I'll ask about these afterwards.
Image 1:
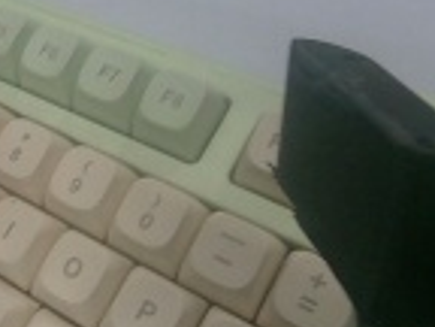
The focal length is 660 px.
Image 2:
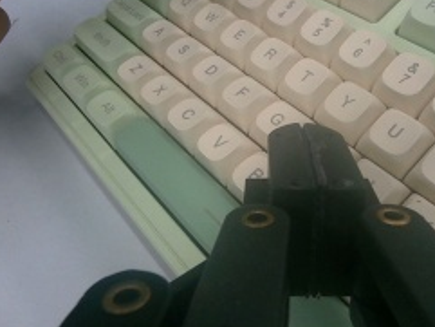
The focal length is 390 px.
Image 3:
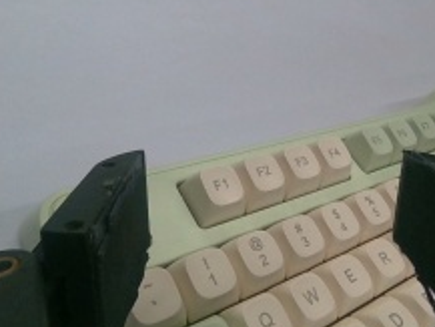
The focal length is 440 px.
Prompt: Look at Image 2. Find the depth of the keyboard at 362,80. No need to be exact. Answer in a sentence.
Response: Looking through the camera, the keyboard at 362,80 is about 13 centimeters away.

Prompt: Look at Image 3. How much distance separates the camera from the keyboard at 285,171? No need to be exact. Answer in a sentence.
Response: The keyboard at 285,171 appears at a camera distance of 16 centimeters.

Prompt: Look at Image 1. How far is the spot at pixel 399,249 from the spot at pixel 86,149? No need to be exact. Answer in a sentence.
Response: The distance from the spot at pixel 399,249 to the spot at pixel 86,149 is 9 centimeters.

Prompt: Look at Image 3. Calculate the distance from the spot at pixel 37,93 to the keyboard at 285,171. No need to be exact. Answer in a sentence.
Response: The straight-line distance between the spot at pixel 37,93 and the keyboard at 285,171 is 13 centimeters.

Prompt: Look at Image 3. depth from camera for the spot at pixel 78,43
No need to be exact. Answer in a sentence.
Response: The depth of the spot at pixel 78,43 is 25 centimeters.

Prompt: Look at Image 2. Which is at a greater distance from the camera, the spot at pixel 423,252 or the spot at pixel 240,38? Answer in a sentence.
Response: Given the spot at pixel 423,252 and the spot at pixel 240,38, the farther one from the lens is the spot at pixel 240,38.

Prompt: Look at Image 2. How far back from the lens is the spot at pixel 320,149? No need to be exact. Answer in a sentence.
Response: Looking through the camera, the spot at pixel 320,149 is about 9 centimeters away.

